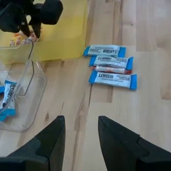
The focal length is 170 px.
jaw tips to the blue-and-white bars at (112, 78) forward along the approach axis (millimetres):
237
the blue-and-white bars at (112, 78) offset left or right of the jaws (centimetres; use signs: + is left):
-8
